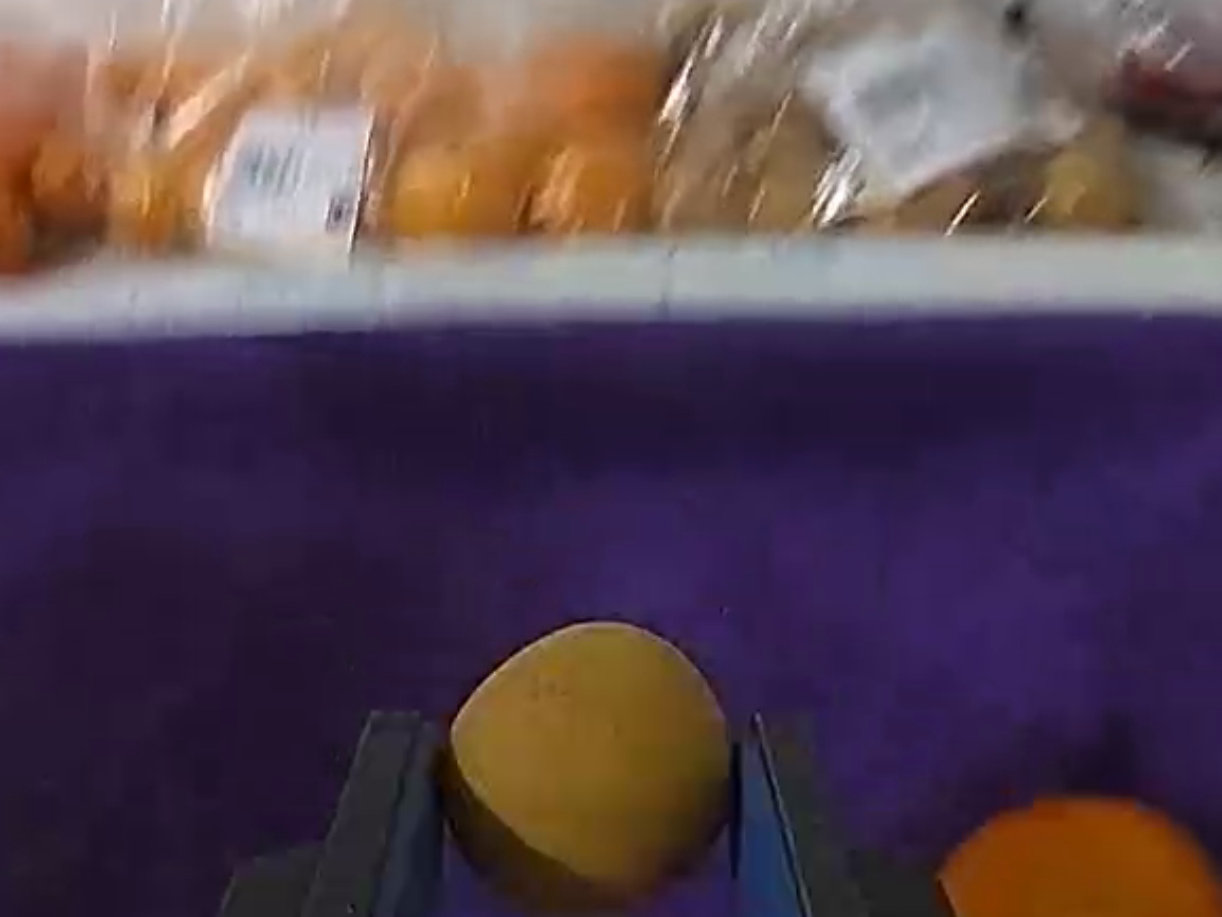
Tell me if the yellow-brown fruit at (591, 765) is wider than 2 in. Nope.
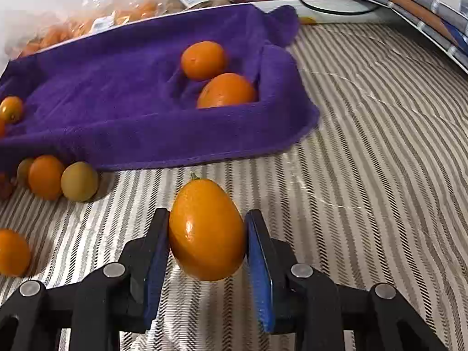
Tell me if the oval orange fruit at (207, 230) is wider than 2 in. Nope.
